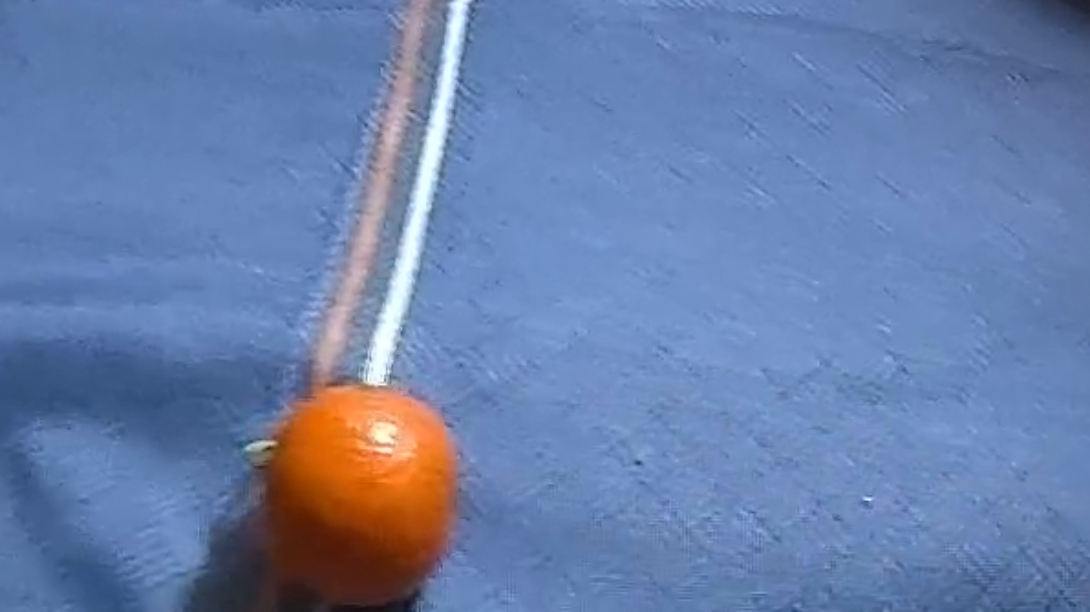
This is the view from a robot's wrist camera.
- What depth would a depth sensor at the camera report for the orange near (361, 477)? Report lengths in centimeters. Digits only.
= 17.2
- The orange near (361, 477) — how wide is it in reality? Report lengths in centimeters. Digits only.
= 3.0
